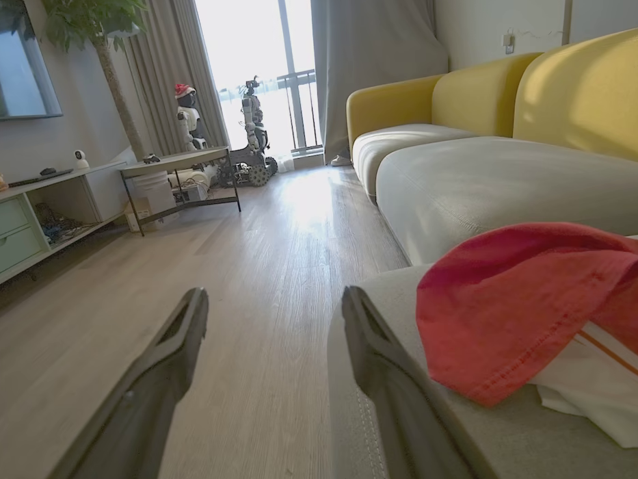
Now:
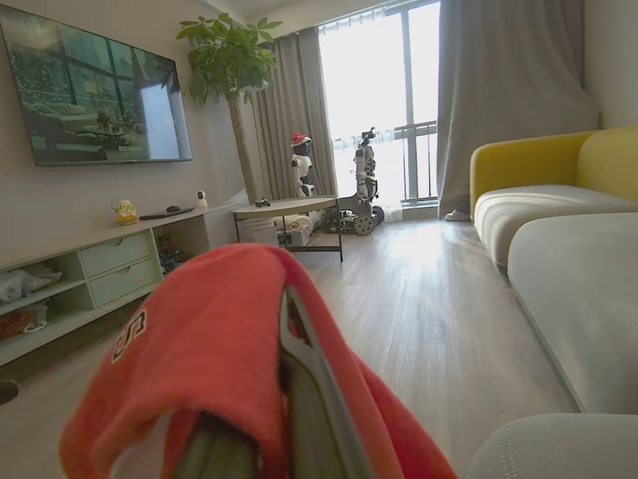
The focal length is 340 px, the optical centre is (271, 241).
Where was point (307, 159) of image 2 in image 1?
[194, 112]
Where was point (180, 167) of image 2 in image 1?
[49, 125]
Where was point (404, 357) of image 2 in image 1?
[296, 280]
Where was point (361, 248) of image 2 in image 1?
[257, 197]
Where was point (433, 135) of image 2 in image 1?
[313, 83]
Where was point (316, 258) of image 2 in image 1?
[215, 211]
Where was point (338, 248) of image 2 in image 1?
[235, 199]
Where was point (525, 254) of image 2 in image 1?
[385, 179]
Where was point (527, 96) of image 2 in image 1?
[390, 44]
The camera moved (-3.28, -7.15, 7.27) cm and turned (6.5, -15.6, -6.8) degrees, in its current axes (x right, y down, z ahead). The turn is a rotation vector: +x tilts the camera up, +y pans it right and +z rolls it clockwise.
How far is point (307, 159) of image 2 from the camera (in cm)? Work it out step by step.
Same point in image 1: (194, 112)
Lens distortion: small
Without the rotation = (194, 112) rotated by (-6.5, 15.6, 6.8) degrees = (301, 154)
Parallax in x = 301 − 307 = -6 px, too small to triangulate
Depth ≈ 344.3 cm
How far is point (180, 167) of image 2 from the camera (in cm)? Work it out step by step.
Same point in image 1: (49, 125)
Lens distortion: small
Without the rotation = (49, 125) rotated by (-6.5, 15.6, 6.8) degrees = (178, 161)
Parallax in y = 161 − 167 = -6 px, too small to triangulate
Depth ≈ 263.4 cm
